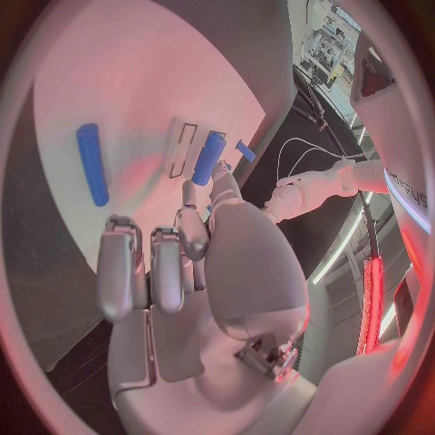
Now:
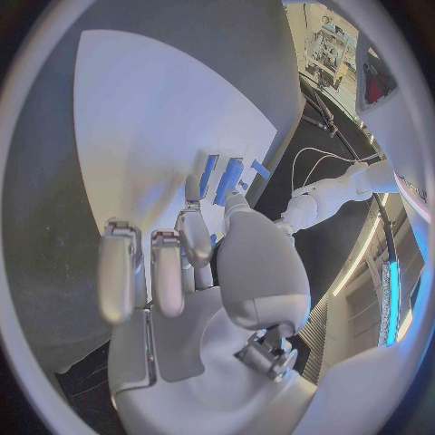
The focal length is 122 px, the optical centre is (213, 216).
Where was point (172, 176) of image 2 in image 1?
[143, 145]
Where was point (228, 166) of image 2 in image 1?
[208, 140]
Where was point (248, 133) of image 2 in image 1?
[234, 109]
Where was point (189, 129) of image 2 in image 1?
[164, 91]
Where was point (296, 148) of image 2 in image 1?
[284, 137]
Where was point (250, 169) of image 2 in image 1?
[234, 150]
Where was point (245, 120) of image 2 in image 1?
[230, 93]
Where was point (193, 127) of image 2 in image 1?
[168, 90]
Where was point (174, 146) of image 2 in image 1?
[145, 109]
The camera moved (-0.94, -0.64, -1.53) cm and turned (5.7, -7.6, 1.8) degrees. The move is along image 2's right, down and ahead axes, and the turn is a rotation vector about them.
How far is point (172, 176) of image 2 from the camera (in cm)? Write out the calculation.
In image 1: (143, 145)
Lens distortion: too large to triangulate
Depth by eye ≈ 12.0 cm
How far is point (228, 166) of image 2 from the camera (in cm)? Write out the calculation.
In image 1: (208, 140)
Lens distortion: too large to triangulate
Depth by eye ≈ 16.1 cm
